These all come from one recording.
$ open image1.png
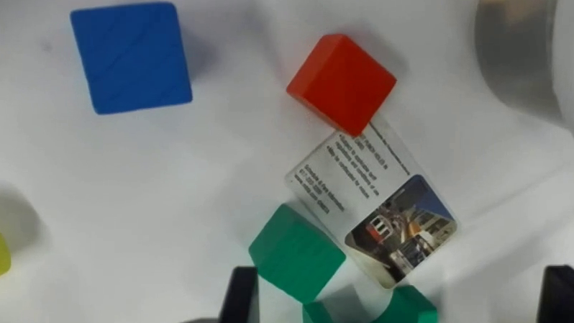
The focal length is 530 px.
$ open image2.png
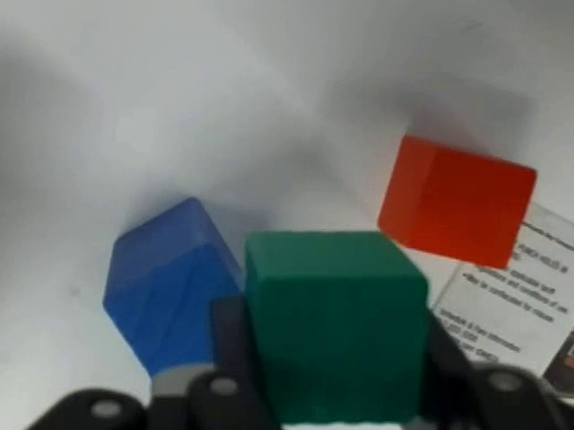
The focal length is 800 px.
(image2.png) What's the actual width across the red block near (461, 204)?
1.5 in.

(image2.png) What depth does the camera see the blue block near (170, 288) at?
7.4 in.

